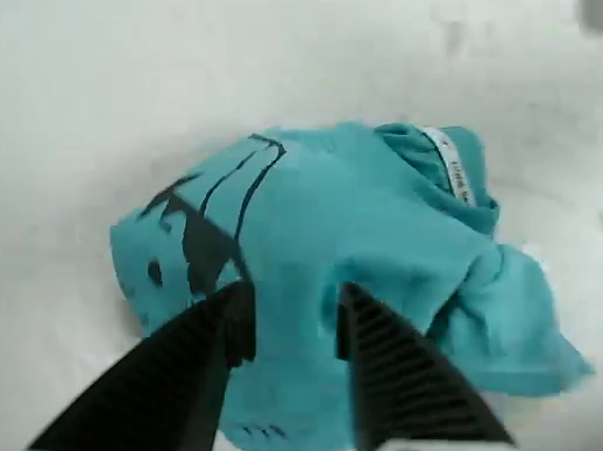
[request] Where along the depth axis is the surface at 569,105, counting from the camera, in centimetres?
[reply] Estimated at 26.6 cm.
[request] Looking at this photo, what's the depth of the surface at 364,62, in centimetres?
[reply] 27.3 cm from the camera.
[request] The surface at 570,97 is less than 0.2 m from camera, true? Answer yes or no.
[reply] no
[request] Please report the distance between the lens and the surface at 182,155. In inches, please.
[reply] It's about 11.0 in away.
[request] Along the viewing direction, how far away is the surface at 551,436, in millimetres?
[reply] 272 mm or so.
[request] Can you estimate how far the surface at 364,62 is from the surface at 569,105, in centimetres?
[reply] Just about 10.3 cm.
